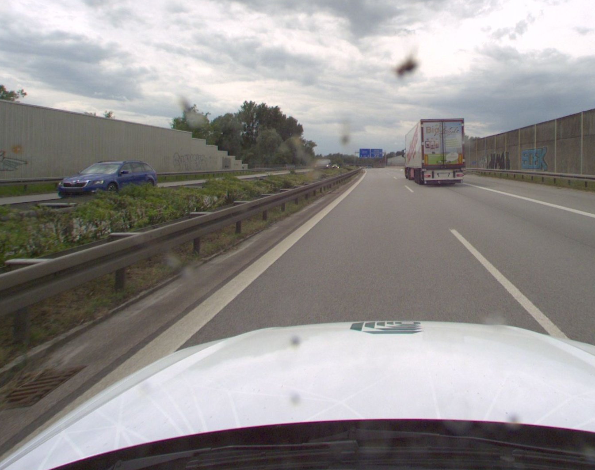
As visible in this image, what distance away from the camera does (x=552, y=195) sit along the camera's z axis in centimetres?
1547

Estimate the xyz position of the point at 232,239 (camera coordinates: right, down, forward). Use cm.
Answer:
(-115, 3, 881)

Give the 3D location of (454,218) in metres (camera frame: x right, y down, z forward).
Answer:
(4.06, -0.36, 10.56)

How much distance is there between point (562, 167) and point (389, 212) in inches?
741

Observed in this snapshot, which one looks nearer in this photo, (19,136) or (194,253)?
(194,253)

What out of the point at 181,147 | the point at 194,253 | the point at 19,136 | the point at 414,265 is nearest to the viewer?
the point at 414,265

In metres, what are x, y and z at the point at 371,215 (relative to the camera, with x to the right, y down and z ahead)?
(2.16, -0.53, 12.11)

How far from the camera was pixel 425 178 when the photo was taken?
77.4 ft

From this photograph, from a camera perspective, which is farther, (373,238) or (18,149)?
(18,149)

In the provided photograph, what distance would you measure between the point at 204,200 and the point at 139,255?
13.6ft

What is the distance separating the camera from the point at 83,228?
5.71 metres

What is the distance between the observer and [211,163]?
5025 cm

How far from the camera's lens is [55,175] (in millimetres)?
27362

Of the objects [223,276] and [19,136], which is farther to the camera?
[19,136]

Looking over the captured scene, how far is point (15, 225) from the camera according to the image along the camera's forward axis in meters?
5.07

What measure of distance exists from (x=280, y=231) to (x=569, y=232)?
618cm

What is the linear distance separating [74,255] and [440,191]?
61.1ft

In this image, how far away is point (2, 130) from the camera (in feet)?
77.4

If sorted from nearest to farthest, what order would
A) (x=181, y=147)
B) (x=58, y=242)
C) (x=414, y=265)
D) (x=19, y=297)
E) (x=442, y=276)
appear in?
(x=19, y=297)
(x=58, y=242)
(x=442, y=276)
(x=414, y=265)
(x=181, y=147)

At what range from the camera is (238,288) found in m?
5.76

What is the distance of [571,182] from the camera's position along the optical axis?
20.1 meters

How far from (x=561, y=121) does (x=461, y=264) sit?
24452 millimetres

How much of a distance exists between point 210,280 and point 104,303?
1.41m
